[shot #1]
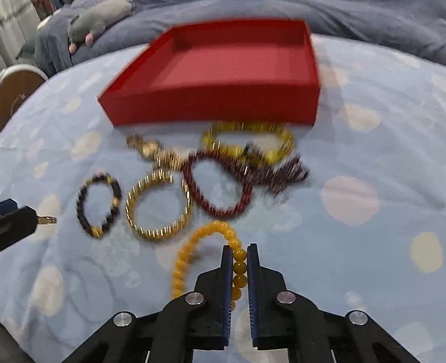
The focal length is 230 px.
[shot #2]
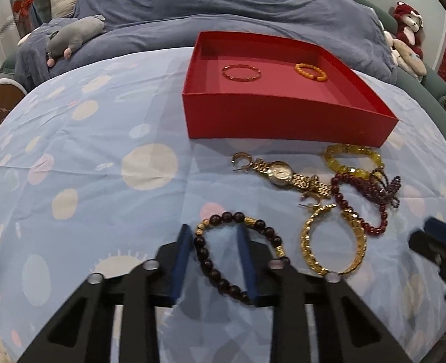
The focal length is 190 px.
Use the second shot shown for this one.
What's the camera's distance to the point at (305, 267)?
0.114 m
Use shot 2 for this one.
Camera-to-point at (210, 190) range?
0.146 m
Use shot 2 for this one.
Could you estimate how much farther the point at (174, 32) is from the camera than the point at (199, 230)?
0.494 m
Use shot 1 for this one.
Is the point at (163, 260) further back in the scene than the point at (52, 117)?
No
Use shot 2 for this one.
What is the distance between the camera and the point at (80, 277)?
0.099 m
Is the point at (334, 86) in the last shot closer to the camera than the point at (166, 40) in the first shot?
Yes
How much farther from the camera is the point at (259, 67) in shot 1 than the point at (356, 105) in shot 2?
0.079 m
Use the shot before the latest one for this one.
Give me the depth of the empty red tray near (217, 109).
0.222 m
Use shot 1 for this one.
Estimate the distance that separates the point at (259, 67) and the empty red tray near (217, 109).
0.131 m
